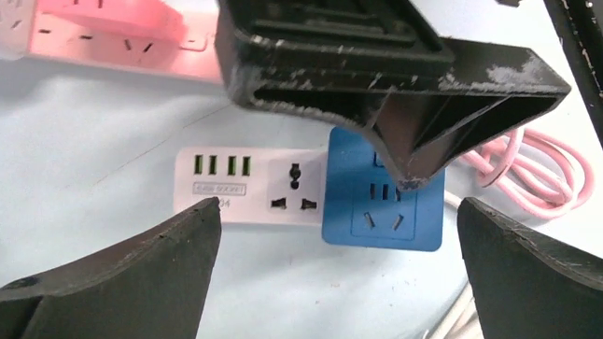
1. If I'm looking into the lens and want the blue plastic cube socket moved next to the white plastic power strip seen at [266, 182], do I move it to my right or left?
Right
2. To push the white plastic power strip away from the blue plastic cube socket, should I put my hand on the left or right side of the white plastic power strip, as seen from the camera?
Right
